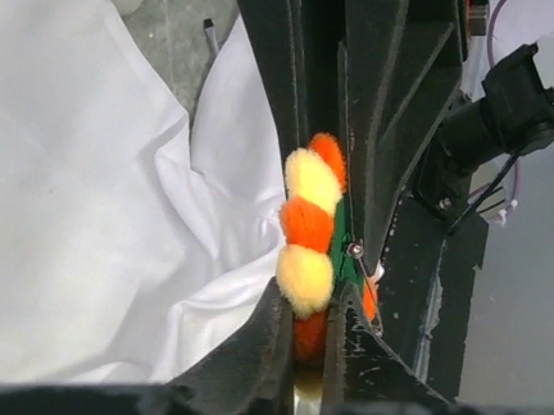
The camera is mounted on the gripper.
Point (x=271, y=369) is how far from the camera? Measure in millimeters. 85
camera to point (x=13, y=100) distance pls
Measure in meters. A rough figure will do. 0.34
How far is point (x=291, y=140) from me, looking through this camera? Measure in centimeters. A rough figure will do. 15
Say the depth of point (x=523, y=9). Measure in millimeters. 741
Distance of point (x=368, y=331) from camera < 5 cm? No
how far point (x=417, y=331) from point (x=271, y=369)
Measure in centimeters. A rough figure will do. 41
